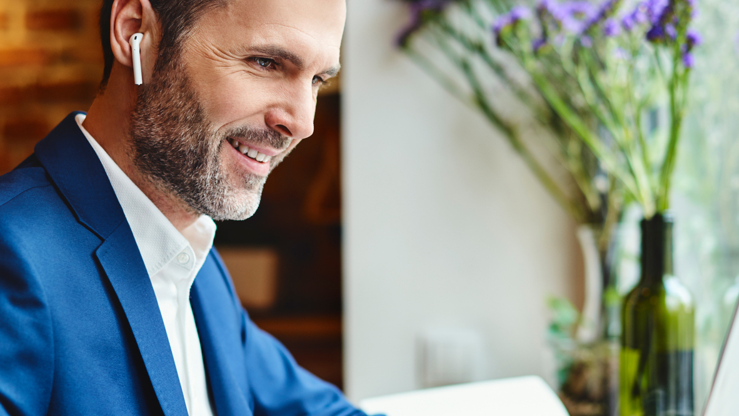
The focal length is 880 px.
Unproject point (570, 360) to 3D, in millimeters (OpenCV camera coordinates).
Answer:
(351, 265, 1529)

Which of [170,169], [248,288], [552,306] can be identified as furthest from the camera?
[248,288]

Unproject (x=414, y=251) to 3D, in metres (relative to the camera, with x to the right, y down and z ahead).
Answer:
(0.09, 0.09, 1.80)

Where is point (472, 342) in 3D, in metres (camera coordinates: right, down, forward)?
(0.21, 0.27, 1.76)

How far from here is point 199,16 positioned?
1038 millimetres

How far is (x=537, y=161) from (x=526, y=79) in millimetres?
165

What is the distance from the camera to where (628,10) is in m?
1.50

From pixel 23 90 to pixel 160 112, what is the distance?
2.24 m

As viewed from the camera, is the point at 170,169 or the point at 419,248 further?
the point at 419,248

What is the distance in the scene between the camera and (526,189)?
178 cm

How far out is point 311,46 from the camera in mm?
1048

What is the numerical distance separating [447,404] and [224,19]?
0.68 m

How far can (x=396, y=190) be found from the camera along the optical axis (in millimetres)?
1808

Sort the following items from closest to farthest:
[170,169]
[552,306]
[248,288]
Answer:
[170,169], [552,306], [248,288]

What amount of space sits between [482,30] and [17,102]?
193 cm

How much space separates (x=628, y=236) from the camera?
5.40ft

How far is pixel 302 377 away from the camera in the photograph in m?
1.32

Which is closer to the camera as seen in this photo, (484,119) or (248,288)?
(484,119)

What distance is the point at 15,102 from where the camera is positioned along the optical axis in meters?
3.06

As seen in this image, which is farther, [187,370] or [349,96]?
[349,96]

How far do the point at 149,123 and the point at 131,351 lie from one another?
283mm

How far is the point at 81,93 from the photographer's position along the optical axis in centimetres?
306

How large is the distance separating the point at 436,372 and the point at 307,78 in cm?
87
